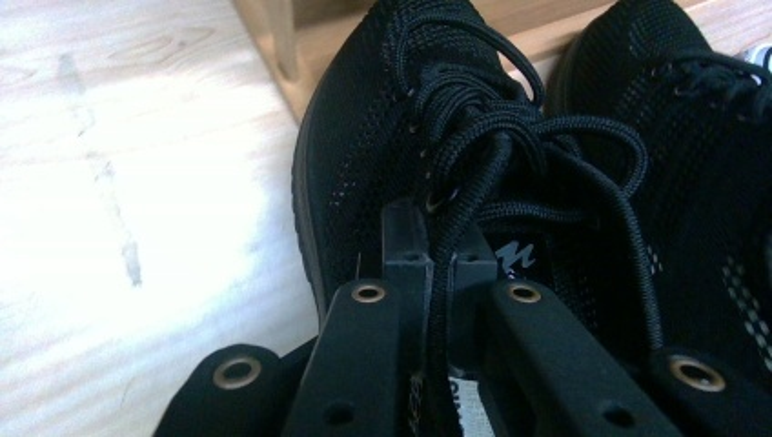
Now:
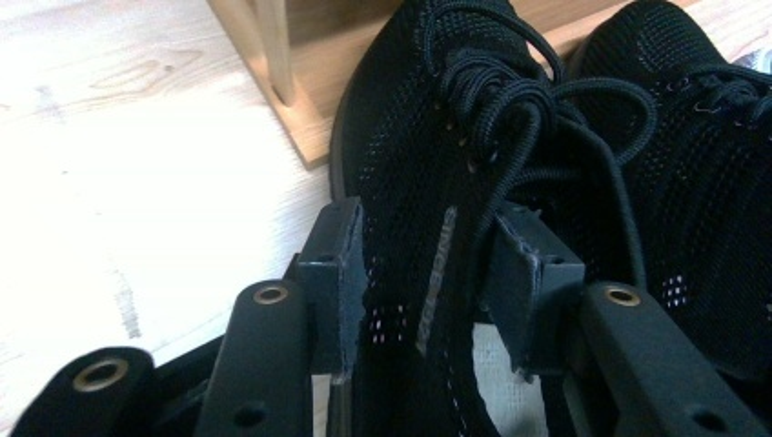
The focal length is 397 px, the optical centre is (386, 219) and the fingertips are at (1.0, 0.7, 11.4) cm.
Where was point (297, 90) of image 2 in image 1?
[301, 68]
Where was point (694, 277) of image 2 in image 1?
[661, 247]
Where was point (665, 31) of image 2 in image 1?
[656, 22]
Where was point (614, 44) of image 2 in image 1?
[607, 35]
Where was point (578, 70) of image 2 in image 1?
[572, 61]
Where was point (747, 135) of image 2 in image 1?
[719, 115]
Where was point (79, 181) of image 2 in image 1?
[94, 143]
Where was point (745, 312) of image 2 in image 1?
[705, 277]
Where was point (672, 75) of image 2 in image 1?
[657, 61]
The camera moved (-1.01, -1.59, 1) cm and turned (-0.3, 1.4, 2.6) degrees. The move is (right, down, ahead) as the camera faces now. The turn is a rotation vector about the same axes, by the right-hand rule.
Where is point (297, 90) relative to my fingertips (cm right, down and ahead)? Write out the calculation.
Match in image 1: (301, 68)
Lens distortion: small
With the camera's turn undone = (301, 68) rotated by (0.3, -1.4, -2.6) degrees = (284, 69)
Shift in y = 69 - 90 = -21 px
Pixels from centre = 69 - 219 = -150 px
Depth = (focal length × move down - pixels from centre × move ahead) / shift = (397 × (-1.59) - (-150) × 1) / (-21) = (-631.23 - (-150)) / (-21) = -481.23 / (-21) = 22.9 cm
Right of the camera = (x - centre x) × depth / focal length = (297 - 386) × 22.9 / 397 = -5.1 cm
Down from the camera = (y - centre y) × depth / focal length = (90 - 219) × 22.9 / 397 = -7.4 cm
Offset = (right, down, depth) - fingertips = (-5.1, -7.4, 22.9) - (1.0, 0.7, 11.4) = (-6.1, -8.1, 11.5) cm
Between the fingers? no
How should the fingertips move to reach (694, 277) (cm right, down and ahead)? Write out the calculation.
Match in image 1: (661, 247)
Lens distortion: small
With the camera's turn undone = (661, 247) rotated by (0.3, -1.4, -2.6) degrees = (648, 232)
Shift in x = 648 - 694 = -46 px
Pixels from centre = 648 - 386 = 262 px
Depth = (focal length × move right - pixels from centre × move ahead) / shift = (397 × (-1.01) - 262 × 1) / (-46) = (-400.97 - 262) / (-46) = -662.97 / (-46) = 14.4 cm
Right of the camera ≈ 11.3 cm
Down from the camera ≈ 2.2 cm
Offset = (right, down, depth) - fingertips = (11.3, 2.2, 14.4) - (1.0, 0.7, 11.4) = (10.3, 1.5, 3.0) cm
Between the fingers? no
